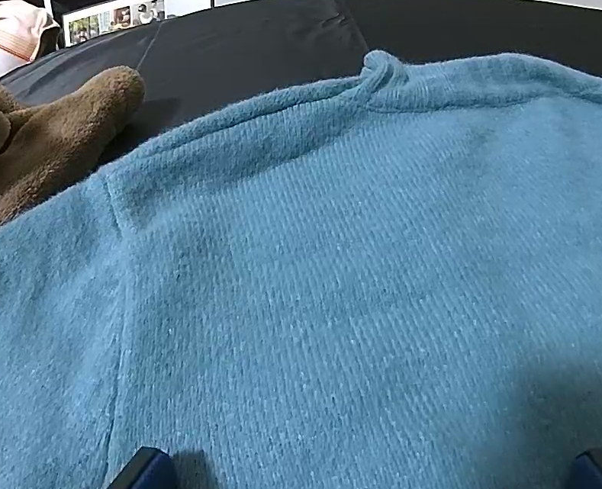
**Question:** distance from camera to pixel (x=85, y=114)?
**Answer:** approximately 210 millimetres

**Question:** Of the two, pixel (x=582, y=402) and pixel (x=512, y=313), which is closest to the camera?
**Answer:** pixel (x=582, y=402)

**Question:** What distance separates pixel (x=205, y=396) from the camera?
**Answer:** approximately 118 millimetres

